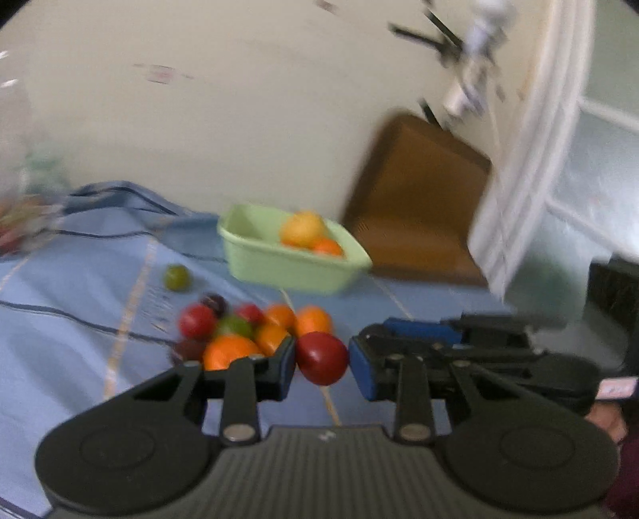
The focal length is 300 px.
**Question:** So how far away from us is the red round fruit at <322, 357> in this picture (cm)?
**Answer:** 14.2 cm

**Question:** Point <496, 266> farther than the single green fruit at <177, 276> by (cm)?
**Answer:** 43.6 cm

**Question:** Is point <389, 84> in front of point <206, 75>, as seen from the camera?
**Answer:** no

**Question:** which is deeper point <293, 395> or point <241, 41>
**Answer:** point <241, 41>

**Question:** The red round fruit at <322, 357> from point <293, 395>, distance (cm)?
**Answer:** 8.3 cm

